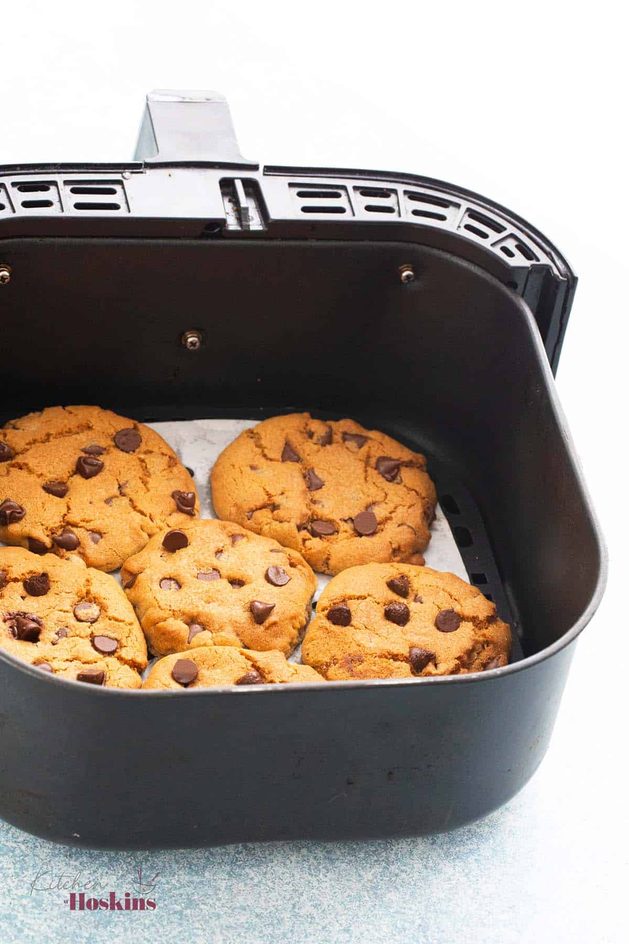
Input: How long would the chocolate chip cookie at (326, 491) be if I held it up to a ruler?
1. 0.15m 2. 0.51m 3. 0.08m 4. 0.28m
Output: 3. 0.08m
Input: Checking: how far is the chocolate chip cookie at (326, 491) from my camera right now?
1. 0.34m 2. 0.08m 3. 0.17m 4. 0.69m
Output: 4. 0.69m
